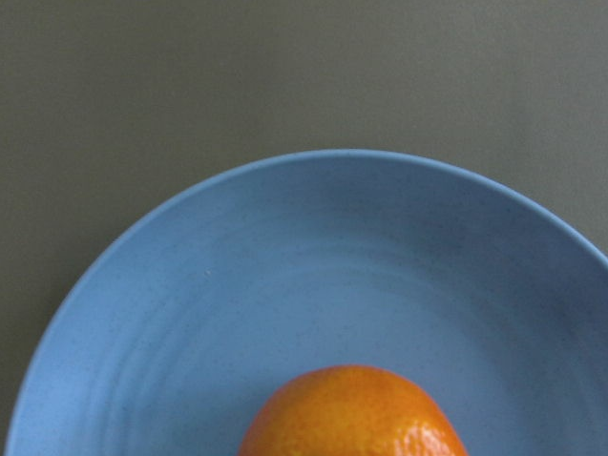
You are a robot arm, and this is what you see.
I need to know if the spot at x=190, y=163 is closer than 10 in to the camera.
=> yep
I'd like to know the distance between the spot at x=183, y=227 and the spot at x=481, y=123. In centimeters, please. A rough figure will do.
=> 12 cm
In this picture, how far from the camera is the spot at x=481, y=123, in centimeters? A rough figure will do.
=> 18 cm
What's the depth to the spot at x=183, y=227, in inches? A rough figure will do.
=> 6 in
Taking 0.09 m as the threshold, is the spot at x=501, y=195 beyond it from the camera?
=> yep
